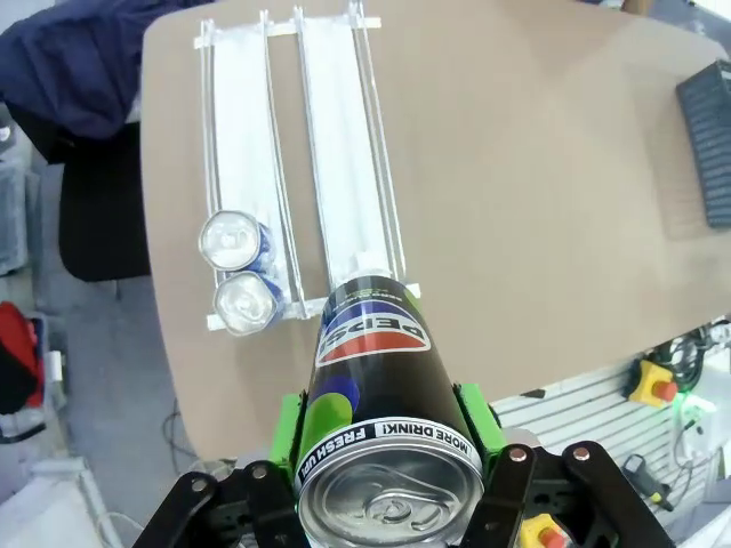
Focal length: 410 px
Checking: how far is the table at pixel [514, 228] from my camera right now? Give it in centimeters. Approximately 50.6 cm
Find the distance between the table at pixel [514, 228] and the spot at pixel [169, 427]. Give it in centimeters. Approximately 131.6 cm
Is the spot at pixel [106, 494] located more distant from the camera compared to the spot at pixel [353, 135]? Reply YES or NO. YES
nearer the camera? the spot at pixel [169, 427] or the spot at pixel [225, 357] The spot at pixel [225, 357]
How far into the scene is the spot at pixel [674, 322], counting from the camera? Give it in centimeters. Approximately 54.6 cm
